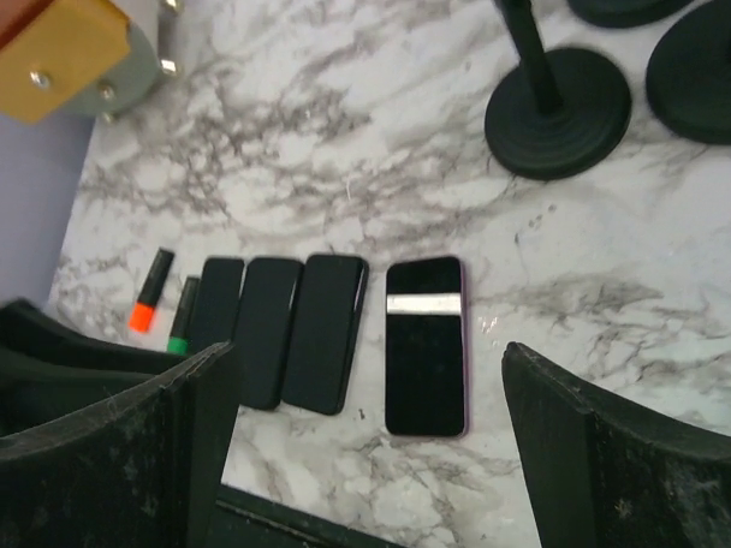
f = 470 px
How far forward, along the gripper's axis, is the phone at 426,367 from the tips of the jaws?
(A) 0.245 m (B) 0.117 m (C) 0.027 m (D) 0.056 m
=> (B) 0.117 m
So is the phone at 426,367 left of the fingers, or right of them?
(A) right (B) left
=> (A) right
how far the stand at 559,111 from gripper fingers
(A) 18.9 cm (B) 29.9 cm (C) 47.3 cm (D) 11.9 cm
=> (B) 29.9 cm
